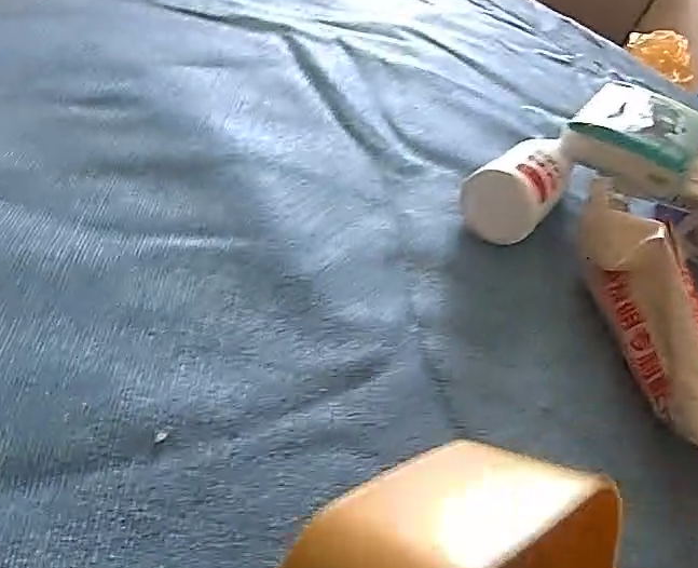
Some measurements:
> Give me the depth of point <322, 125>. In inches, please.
Roughly 10.5 in from the viewpoint.
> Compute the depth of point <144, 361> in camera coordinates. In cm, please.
Its depth is about 16.1 cm.
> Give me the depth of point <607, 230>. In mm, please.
It's about 242 mm away.
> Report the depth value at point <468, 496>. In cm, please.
Point <468, 496> sits about 9.5 cm away.
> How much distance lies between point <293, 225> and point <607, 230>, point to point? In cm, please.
About 11.9 cm apart.
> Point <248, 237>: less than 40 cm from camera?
Yes
